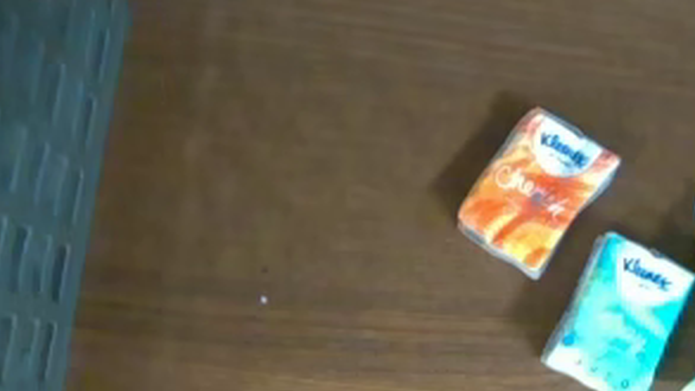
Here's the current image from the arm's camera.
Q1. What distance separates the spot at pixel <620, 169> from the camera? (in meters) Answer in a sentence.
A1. Seen from the camera, the spot at pixel <620, 169> lies at a depth of 0.408 m.

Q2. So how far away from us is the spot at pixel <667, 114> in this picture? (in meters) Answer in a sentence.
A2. The distance from the camera to the spot at pixel <667, 114> is 0.412 m.

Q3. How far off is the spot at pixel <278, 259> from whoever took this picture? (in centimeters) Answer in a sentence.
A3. The spot at pixel <278, 259> sits 41.9 cm from the camera.

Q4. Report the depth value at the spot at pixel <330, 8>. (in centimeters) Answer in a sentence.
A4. Measured from the camera, the spot at pixel <330, 8> is 45.0 cm away.

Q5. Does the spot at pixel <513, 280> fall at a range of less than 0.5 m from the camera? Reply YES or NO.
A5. YES

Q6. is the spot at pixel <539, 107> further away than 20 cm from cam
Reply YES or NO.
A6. YES

